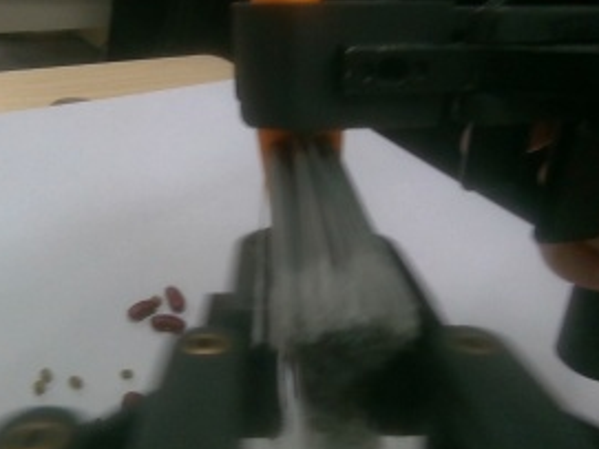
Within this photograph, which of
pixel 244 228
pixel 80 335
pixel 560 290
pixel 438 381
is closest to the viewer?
pixel 438 381

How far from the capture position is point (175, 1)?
4.263 feet

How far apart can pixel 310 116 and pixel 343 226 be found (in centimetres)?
2.3

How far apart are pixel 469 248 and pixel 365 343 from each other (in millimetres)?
351

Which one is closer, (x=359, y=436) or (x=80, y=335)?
(x=359, y=436)

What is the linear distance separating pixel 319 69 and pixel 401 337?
0.159ft

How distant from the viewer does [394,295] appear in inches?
3.03

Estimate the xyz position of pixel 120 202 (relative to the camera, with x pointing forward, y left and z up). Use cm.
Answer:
(30.3, 11.6, 1.4)

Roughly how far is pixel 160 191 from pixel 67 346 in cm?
13.9

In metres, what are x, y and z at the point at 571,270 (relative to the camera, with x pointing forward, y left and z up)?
(0.142, -0.078, -0.013)

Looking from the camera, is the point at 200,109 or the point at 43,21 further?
the point at 43,21

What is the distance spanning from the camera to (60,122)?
0.350m

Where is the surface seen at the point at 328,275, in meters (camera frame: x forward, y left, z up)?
(0.077, -0.004, -0.008)

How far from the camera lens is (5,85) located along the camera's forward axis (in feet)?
1.324

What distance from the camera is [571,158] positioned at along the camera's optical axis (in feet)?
0.327

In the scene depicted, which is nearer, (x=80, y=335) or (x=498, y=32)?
(x=498, y=32)

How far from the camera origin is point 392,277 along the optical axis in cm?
8.0

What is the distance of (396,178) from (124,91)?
0.274 metres

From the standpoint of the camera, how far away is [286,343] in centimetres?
7.5

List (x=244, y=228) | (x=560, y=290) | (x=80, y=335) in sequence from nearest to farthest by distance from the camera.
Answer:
1. (x=80, y=335)
2. (x=244, y=228)
3. (x=560, y=290)

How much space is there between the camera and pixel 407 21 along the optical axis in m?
0.087

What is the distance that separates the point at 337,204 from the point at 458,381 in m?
0.034

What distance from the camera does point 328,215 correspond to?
8.3 centimetres
